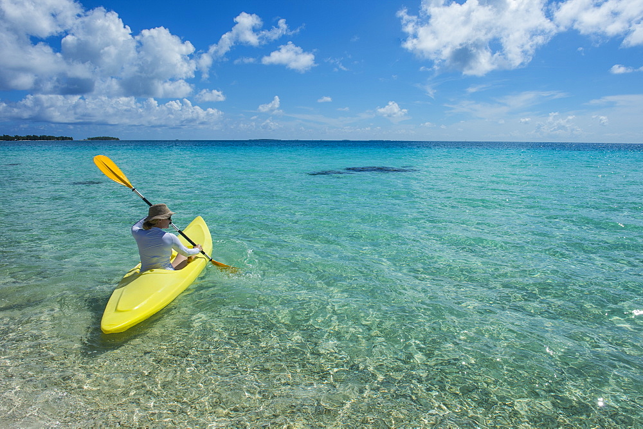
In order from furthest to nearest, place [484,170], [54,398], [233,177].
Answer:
[484,170] > [233,177] > [54,398]

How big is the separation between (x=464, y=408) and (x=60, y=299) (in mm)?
6679

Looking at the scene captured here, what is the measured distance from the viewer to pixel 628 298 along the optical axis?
6387 mm

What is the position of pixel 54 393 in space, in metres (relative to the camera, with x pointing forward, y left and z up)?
(3.92, 2.99, -2.01)

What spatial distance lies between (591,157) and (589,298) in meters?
61.9

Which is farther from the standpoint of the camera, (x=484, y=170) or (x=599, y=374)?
(x=484, y=170)

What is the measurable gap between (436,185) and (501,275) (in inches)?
578

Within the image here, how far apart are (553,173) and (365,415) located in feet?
103

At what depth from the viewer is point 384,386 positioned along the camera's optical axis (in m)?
4.20

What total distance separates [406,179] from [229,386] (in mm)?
21906

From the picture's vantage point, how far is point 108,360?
14.9 ft

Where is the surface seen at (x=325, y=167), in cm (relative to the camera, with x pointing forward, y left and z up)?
(3384, -34, 455)

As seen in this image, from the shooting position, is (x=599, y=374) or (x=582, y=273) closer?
(x=599, y=374)

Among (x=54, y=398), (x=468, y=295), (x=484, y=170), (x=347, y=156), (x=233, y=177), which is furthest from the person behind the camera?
(x=347, y=156)

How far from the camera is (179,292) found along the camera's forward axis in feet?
20.4

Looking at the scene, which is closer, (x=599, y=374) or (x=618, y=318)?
(x=599, y=374)

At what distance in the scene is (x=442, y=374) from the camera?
175 inches

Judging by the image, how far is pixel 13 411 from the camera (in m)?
3.63

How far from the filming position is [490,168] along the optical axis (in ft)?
113

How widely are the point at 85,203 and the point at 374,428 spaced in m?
15.8

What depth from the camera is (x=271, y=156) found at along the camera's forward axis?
51.1 m

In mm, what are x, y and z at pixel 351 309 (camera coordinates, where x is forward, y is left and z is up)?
(6062, -520, -1643)

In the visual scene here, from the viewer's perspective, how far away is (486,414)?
382 cm
